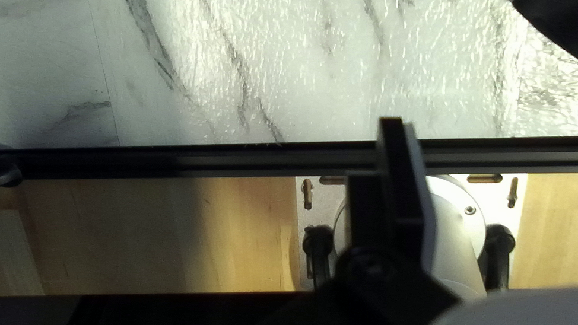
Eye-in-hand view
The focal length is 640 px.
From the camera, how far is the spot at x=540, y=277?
approx. 56 centimeters
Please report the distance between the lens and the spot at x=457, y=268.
approx. 42 centimeters
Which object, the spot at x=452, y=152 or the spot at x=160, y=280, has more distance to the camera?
the spot at x=160, y=280
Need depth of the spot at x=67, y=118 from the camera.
approx. 50 centimeters
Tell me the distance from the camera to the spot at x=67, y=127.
approx. 50 centimeters
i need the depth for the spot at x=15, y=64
approx. 48 centimeters
